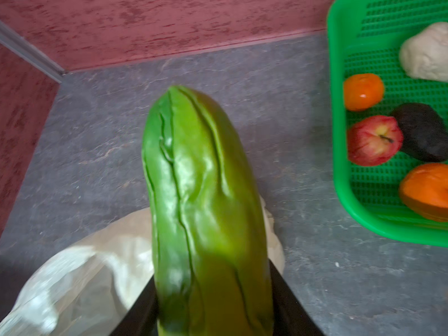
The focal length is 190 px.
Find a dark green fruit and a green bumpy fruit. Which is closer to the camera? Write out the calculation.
Dark green fruit: at (428, 142), depth ~ 25.7 cm
Green bumpy fruit: at (209, 240), depth ~ 6.1 cm
Depths: 6.1 < 25.7
Closer: green bumpy fruit
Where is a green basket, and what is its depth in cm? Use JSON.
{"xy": [370, 27], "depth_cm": 34.8}
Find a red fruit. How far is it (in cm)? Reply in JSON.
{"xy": [374, 135], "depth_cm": 26.3}
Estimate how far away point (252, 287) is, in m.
0.061
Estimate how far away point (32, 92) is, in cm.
64.6
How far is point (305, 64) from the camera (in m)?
0.406
